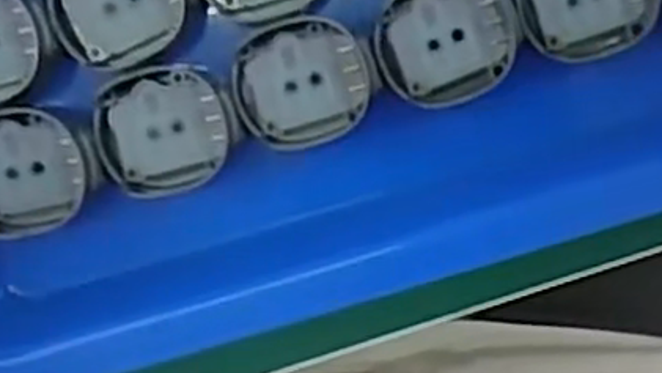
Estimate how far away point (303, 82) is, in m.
0.217
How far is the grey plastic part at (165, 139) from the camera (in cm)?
22.0
